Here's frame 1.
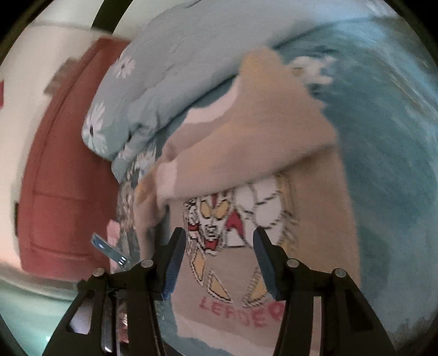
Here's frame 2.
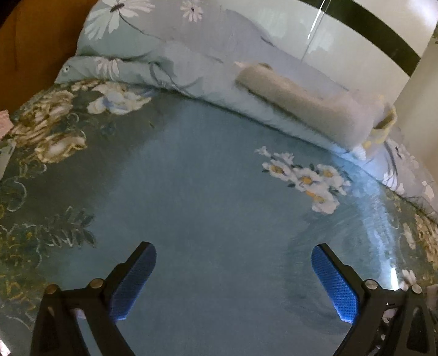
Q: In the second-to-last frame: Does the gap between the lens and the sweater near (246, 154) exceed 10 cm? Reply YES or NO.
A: YES.
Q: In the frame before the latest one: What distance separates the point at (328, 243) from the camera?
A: 12.5 cm from the camera.
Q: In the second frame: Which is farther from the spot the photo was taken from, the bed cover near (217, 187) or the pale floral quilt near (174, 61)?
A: The pale floral quilt is the more distant one.
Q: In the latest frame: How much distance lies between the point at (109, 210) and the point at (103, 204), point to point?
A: Estimated: 1.3 cm.
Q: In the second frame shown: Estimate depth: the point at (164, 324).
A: Its depth is about 14.8 cm.
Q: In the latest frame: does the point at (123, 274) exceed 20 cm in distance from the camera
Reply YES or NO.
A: NO.
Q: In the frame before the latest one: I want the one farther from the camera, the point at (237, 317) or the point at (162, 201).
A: The point at (162, 201).
